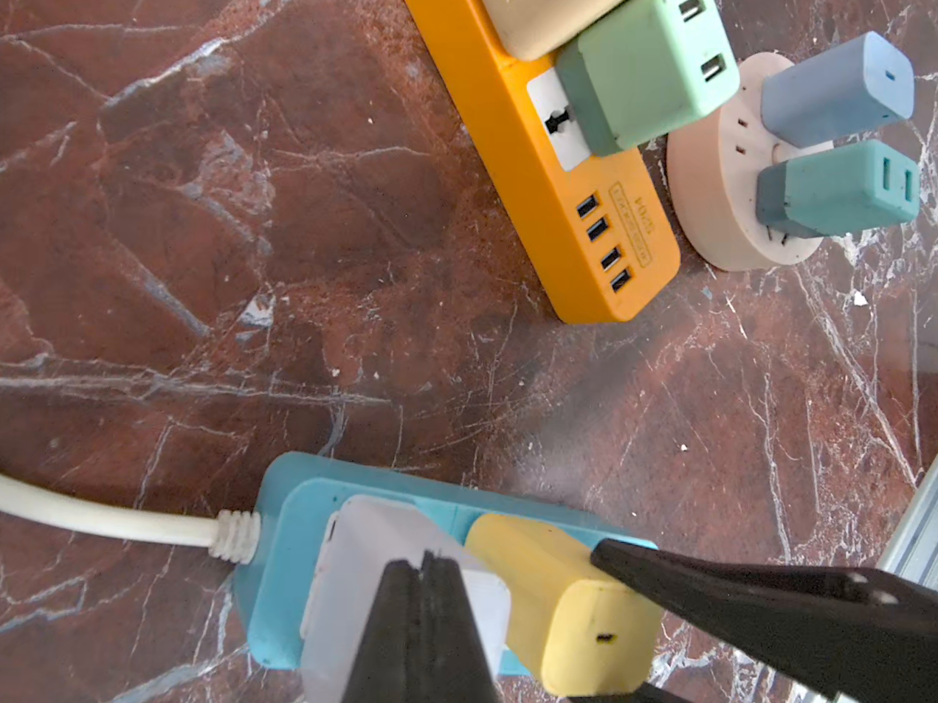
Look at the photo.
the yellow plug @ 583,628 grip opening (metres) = 0.029
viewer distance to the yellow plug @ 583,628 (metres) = 0.127
